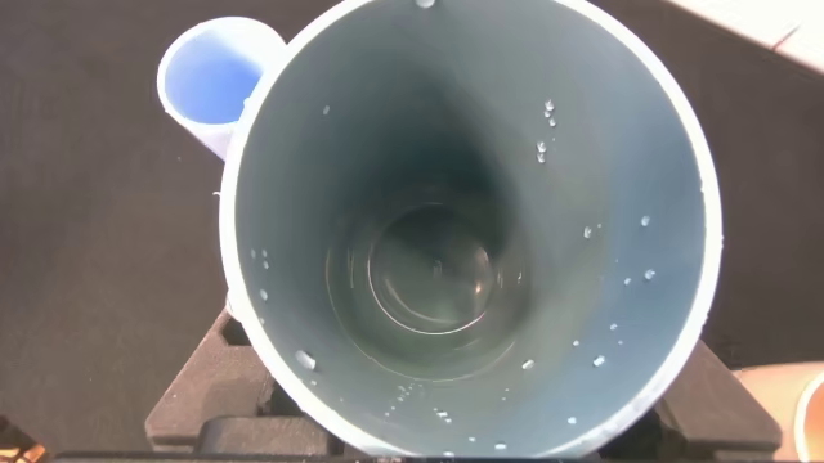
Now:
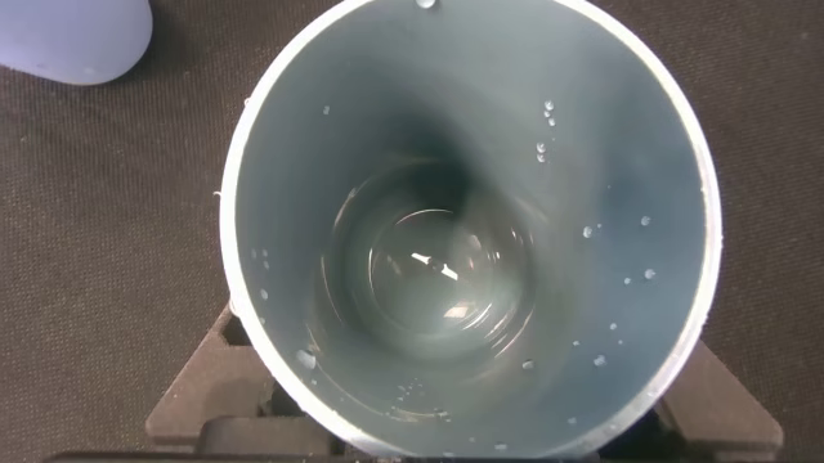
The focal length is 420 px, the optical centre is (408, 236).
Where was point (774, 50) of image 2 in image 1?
hidden
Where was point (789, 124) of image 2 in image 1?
hidden
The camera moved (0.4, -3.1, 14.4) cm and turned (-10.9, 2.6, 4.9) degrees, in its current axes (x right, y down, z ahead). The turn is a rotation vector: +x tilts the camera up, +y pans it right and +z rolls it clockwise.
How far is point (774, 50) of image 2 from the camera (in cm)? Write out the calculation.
Same point in image 1: hidden, so can't triangulate
Estimated depth ≈ 17.9 cm
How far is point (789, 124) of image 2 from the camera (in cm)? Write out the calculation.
Same point in image 1: hidden, so can't triangulate
Estimated depth ≈ 17.6 cm
